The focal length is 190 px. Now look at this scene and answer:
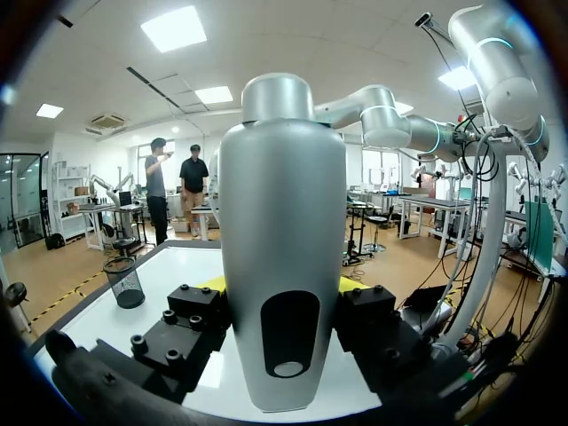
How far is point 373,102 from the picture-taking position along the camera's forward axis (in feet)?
1.352

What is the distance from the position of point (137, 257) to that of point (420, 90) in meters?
5.244

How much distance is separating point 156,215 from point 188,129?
318.5 centimetres

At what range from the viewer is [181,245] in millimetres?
707

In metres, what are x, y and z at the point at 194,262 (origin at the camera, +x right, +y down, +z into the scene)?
(-0.294, 0.179, 0.552)

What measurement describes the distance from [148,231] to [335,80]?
15.937 feet

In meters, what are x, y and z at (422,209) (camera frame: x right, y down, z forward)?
(2.666, 0.036, 2.916)

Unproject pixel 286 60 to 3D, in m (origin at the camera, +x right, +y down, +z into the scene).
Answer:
(0.029, -1.930, 1.904)

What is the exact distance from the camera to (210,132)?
4822mm

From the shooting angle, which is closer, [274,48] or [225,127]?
[274,48]

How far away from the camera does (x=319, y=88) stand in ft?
8.886

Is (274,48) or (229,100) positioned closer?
(274,48)

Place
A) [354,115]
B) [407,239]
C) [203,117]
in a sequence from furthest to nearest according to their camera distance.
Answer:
[203,117]
[407,239]
[354,115]

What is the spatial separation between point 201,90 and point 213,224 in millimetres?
2698

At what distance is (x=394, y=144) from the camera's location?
447 millimetres

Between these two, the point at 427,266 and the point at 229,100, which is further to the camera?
the point at 229,100

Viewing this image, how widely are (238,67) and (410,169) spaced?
17.401 ft

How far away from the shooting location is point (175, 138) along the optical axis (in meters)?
4.826

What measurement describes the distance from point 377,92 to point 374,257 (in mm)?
2332

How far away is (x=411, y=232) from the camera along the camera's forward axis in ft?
10.223

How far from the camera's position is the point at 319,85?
103.07 inches

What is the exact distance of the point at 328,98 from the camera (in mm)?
3141

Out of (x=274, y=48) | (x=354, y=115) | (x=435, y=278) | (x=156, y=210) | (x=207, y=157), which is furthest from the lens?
(x=207, y=157)
